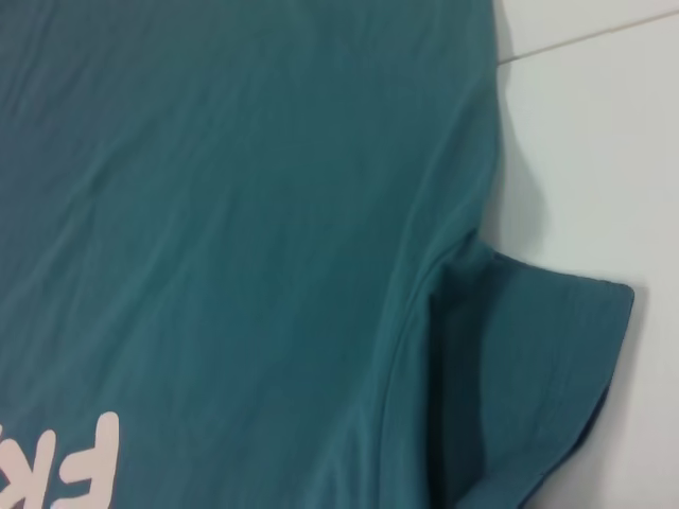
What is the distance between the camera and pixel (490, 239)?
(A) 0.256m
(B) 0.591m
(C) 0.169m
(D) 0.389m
A
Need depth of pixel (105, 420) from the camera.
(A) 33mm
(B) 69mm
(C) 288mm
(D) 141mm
C
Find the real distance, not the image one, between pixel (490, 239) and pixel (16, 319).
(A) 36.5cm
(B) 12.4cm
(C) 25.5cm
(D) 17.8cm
C
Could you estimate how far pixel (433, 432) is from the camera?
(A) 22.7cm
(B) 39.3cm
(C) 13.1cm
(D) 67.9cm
A
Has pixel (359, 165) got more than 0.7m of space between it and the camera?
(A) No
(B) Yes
A
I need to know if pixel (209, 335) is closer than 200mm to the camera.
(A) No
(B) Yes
A
